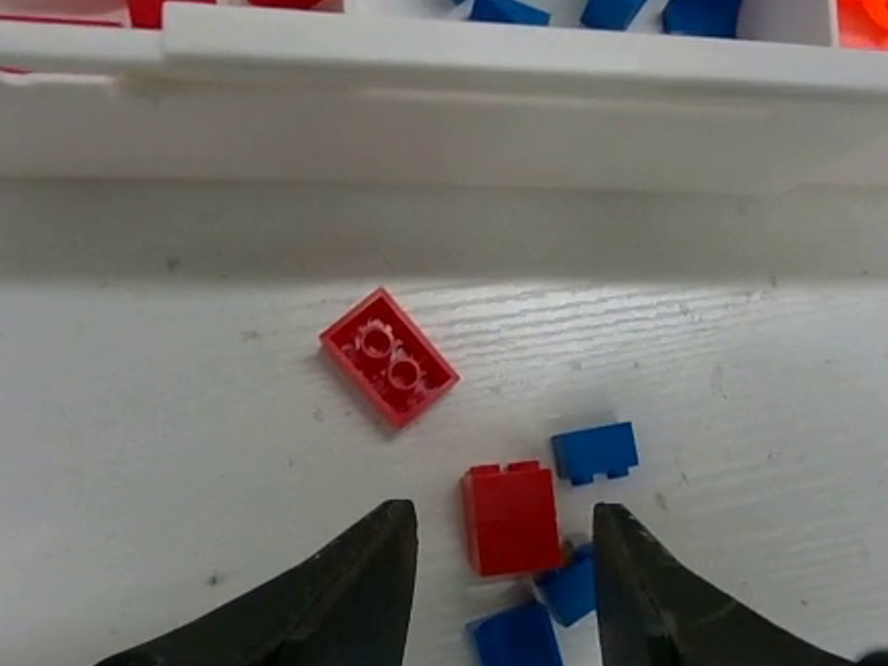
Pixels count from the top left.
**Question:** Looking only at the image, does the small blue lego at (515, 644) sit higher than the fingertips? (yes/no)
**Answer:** no

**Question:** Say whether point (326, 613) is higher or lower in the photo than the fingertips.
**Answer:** lower

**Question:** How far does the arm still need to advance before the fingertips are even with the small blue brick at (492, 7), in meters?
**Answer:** ~0.086 m

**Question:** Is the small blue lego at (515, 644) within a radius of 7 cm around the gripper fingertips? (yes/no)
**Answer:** yes

